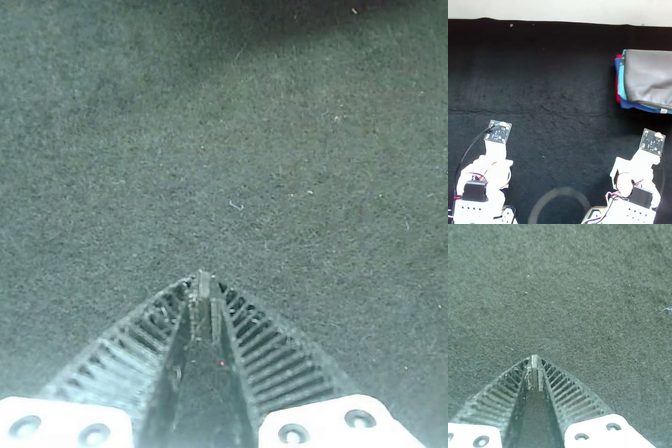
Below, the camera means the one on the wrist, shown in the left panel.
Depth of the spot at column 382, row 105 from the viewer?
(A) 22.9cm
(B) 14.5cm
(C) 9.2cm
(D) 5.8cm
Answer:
(B) 14.5cm
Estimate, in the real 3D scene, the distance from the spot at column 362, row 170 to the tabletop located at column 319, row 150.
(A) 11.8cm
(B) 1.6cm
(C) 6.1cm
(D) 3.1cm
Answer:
(B) 1.6cm
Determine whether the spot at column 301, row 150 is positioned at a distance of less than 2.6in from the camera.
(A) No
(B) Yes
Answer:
(A) No
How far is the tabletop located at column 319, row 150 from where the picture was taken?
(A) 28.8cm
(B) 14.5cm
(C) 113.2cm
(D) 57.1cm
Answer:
(B) 14.5cm
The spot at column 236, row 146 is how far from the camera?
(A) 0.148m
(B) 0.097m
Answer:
(A) 0.148m
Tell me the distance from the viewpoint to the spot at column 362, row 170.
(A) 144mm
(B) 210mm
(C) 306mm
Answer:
(A) 144mm
